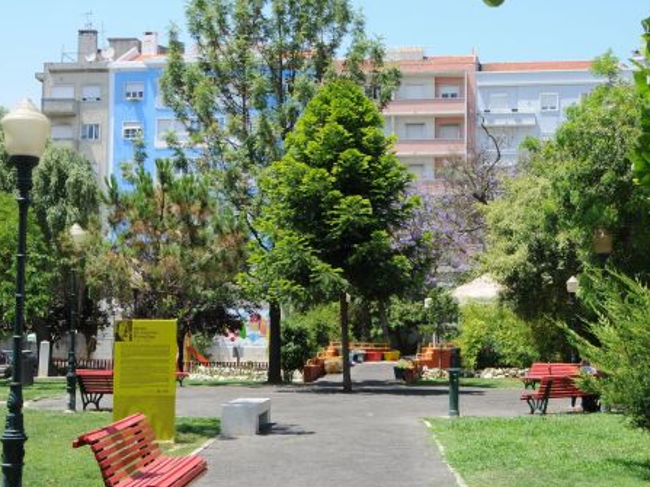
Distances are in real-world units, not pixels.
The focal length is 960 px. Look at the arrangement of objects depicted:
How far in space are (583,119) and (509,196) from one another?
13.0 meters

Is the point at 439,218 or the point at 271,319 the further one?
the point at 439,218

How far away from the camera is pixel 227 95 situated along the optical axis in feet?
111

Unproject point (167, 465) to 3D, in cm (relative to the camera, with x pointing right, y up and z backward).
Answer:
(-148, -210, -912)

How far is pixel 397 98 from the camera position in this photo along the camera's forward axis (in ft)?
216

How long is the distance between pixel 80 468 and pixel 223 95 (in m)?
23.4

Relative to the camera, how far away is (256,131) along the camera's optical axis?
106 ft

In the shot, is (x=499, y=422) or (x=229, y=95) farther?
(x=229, y=95)

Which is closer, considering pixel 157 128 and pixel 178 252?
pixel 178 252

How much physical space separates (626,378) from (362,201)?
1584 centimetres

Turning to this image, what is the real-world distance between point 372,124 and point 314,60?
6.12m

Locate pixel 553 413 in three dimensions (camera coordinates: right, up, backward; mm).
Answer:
(4637, -3456, -19348)

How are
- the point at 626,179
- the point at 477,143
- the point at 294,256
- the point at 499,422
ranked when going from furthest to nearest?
the point at 477,143 > the point at 294,256 > the point at 626,179 > the point at 499,422

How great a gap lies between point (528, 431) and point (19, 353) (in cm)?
896

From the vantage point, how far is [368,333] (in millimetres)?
55649

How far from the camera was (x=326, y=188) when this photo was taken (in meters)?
26.9

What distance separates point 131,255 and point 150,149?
42.5 meters

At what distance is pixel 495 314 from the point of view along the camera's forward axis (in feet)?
118

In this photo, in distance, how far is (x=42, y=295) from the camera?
41381mm

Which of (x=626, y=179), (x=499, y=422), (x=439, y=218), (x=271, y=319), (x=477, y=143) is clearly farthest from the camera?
(x=477, y=143)

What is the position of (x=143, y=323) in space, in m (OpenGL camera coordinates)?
(-2.76, -1.21, -14.65)

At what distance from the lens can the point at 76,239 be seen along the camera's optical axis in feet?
76.7

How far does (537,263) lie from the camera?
30563mm
